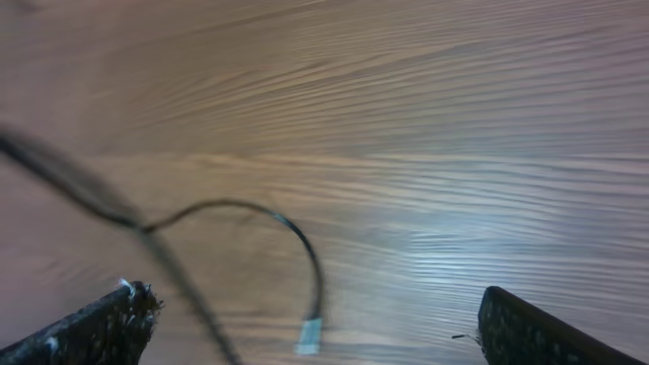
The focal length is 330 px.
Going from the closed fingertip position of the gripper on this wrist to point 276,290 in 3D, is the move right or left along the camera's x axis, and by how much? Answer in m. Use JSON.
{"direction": "left", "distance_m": 0.045}

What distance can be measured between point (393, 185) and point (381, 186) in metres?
0.012

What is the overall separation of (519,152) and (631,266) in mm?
108

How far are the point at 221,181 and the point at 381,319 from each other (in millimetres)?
238

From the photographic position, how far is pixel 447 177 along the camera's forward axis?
29.3 centimetres

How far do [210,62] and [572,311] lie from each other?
0.492 meters

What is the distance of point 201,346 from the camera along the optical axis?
1.108 feet

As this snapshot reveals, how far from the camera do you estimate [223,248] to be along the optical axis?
1.193 feet

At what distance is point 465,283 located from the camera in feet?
0.862

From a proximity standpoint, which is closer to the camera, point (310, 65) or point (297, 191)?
point (297, 191)

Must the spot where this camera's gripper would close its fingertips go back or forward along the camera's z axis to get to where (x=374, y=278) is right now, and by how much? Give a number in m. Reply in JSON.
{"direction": "forward", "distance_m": 0.197}

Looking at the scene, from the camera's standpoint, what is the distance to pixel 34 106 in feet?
2.102

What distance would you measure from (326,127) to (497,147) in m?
0.169

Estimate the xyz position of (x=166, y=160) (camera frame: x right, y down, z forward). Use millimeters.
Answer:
(-210, -28, 444)

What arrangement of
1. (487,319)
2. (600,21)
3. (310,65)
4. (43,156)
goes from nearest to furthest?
(487,319), (600,21), (310,65), (43,156)

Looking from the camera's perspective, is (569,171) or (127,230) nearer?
(569,171)

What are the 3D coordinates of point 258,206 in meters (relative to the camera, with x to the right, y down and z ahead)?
(-0.070, 0.028, 0.363)

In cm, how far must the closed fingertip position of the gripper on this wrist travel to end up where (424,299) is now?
20.5

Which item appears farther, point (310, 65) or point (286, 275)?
point (310, 65)

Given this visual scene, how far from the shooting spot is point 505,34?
31.4 cm

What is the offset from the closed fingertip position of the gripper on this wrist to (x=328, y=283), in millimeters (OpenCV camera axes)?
(6, 60, 212)

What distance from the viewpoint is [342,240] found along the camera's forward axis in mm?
314

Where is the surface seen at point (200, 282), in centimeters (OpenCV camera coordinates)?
(-13.4, 11.2, 36.2)

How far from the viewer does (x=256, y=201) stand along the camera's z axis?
0.366 m

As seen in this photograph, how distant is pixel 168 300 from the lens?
37.1 centimetres

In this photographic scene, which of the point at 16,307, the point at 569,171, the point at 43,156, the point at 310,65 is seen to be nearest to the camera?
the point at 569,171

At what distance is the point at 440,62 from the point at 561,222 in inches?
7.23
